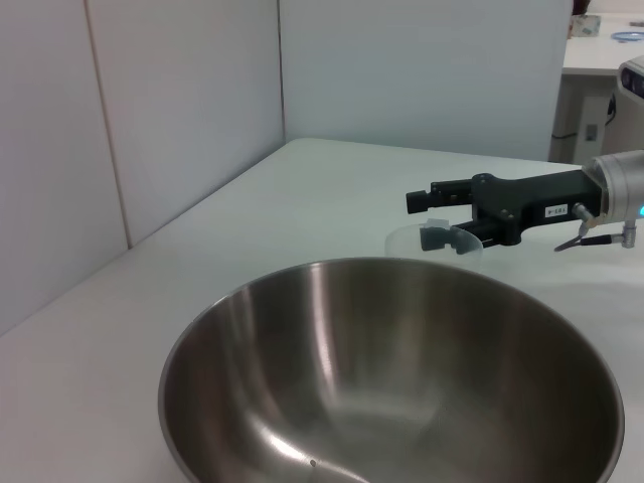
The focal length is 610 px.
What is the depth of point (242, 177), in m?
0.794
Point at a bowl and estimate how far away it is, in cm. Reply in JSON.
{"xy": [392, 373], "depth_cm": 40.5}
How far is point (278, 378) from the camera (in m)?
0.383
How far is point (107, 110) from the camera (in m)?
0.561
